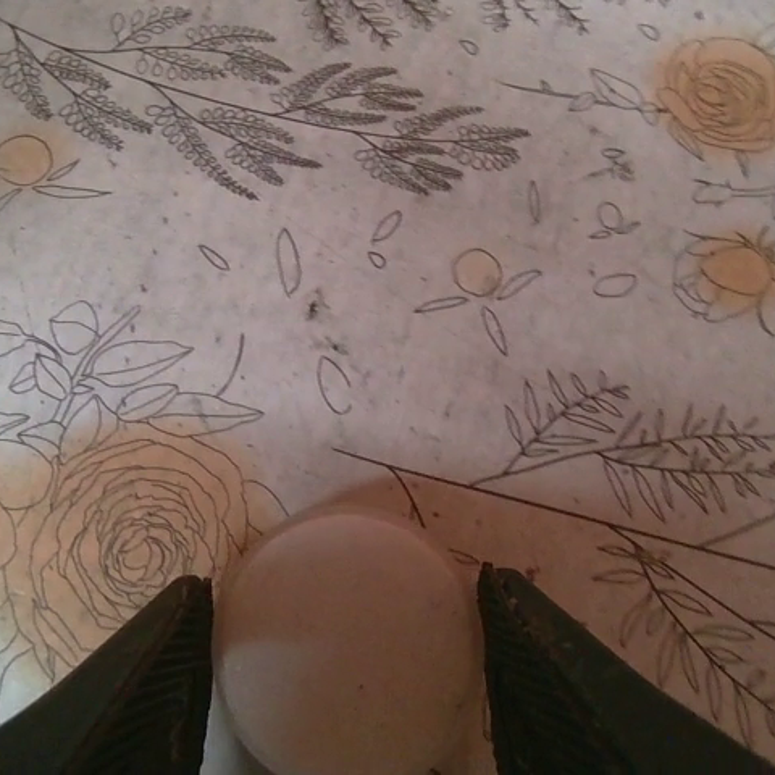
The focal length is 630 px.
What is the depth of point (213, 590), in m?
0.102
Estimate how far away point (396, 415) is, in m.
0.109
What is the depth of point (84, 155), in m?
0.120
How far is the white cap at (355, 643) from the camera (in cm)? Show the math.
Real size ≈ 3.9 cm
Edges: (213, 643), (481, 643)
Apparent size = 481 - 213 = 268 px
Distance = focal length * real size / apparent size = 630 * 3.9 / 268 = 9.2 cm
